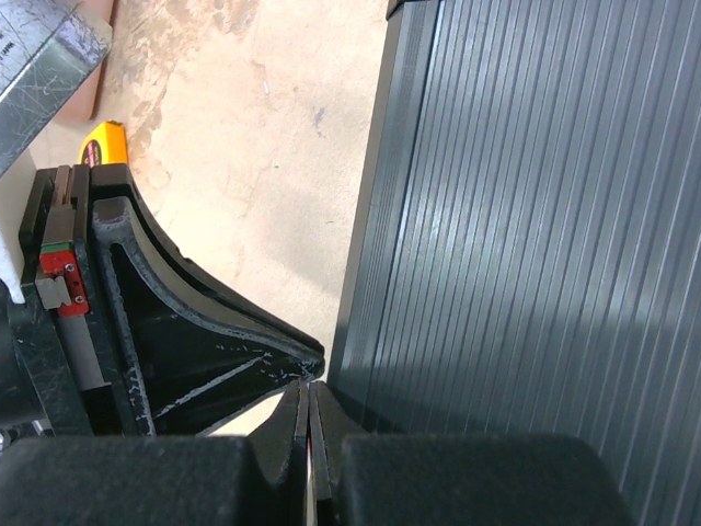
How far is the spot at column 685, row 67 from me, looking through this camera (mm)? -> approximately 98 mm
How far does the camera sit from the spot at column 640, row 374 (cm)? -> approximately 10.1 cm
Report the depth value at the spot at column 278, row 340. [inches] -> approximately 7.5 in
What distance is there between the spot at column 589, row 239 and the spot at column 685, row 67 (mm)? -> approximately 37 mm
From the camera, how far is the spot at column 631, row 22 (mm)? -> approximately 104 mm
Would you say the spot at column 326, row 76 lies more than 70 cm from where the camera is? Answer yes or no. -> no
